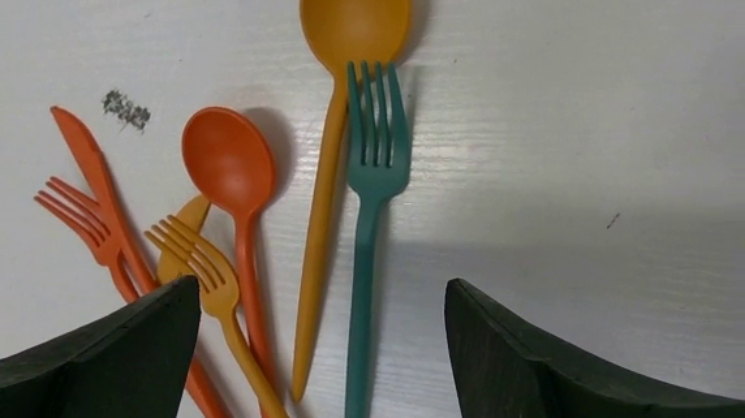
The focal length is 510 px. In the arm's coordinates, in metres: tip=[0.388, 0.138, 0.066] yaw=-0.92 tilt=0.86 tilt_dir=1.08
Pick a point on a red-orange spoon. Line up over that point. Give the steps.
Red-orange spoon: pixel (228, 159)
Spot straight below the gripper: (377, 263)
Error right in the picture ≈ -0.060 m
Error up in the picture ≈ 0.039 m
Picture right, in the arm's axes = (cos(yaw), sin(yaw)) = (cos(-0.92), sin(-0.92)) = (0.606, -0.796)
Picture up, in the arm's axes = (-sin(yaw), cos(yaw)) = (0.796, 0.606)
Move = error right * picture right + error up * picture up = -0.060 * (0.606, -0.796) + 0.039 * (0.796, 0.606) = (-0.005, 0.071) m
Goal = tip + move = (0.388, 0.138) + (-0.005, 0.071) = (0.383, 0.209) m
Length of the move = sqrt((-0.005)^2 + 0.071^2) = 0.071 m
Lined up already (within 0.02 m)? 0.071 >= 0.02, so no
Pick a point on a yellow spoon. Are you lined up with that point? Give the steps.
Yellow spoon: pixel (356, 3)
Spot straight below the gripper: (377, 263)
Error right in the picture ≈ -0.005 m
Error up in the picture ≈ 0.091 m
Picture right, in the arm's axes = (cos(yaw), sin(yaw)) = (cos(-0.92), sin(-0.92)) = (0.606, -0.796)
Picture up, in the arm's axes = (-sin(yaw), cos(yaw)) = (0.796, 0.606)
Move = error right * picture right + error up * picture up = -0.005 * (0.606, -0.796) + 0.091 * (0.796, 0.606) = (0.069, 0.059) m
Goal = tip + move = (0.388, 0.138) + (0.069, 0.059) = (0.457, 0.197) m
Length of the move = sqrt(0.069^2 + 0.059^2) = 0.091 m
Lined up (within 0.02 m)? 0.091 >= 0.02, so no
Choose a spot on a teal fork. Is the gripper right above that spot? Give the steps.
Teal fork: pixel (378, 137)
Spot straight below the gripper: (377, 263)
Error right in the picture ≈ 0.000 m
Error up in the picture ≈ 0.046 m
Picture right, in the arm's axes = (cos(yaw), sin(yaw)) = (cos(-0.92), sin(-0.92)) = (0.606, -0.796)
Picture up, in the arm's axes = (-sin(yaw), cos(yaw)) = (0.796, 0.606)
Move = error right * picture right + error up * picture up = 0.000 * (0.606, -0.796) + 0.046 * (0.796, 0.606) = (0.037, 0.028) m
Goal = tip + move = (0.388, 0.138) + (0.037, 0.028) = (0.425, 0.166) m
Length of the move = sqrt(0.037^2 + 0.028^2) = 0.046 m
Lined up (within 0.02 m)? 0.046 >= 0.02, so no
